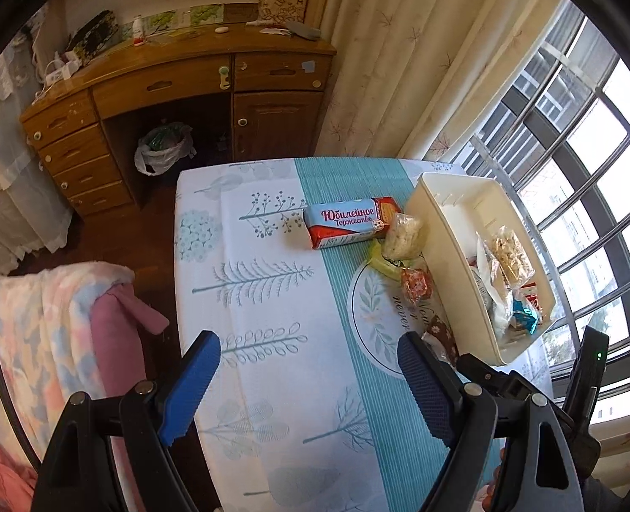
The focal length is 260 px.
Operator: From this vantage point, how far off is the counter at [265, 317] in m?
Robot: 0.314
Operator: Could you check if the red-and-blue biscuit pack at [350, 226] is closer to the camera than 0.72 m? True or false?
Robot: true
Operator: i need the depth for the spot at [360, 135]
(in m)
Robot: 0.706
